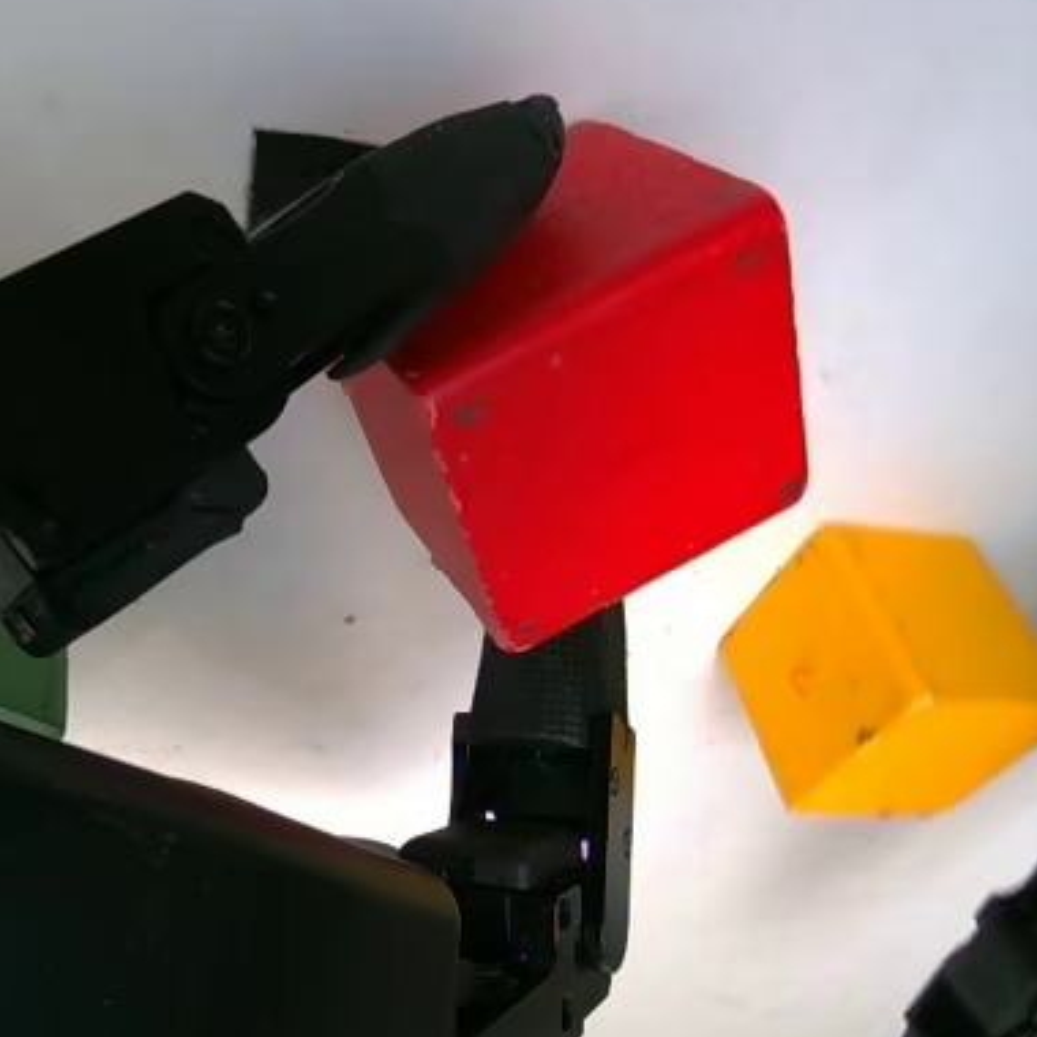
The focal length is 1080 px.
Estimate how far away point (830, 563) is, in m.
0.239
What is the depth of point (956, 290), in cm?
19.5
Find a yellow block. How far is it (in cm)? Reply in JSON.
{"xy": [893, 675], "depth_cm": 21.8}
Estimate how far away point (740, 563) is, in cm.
25.1
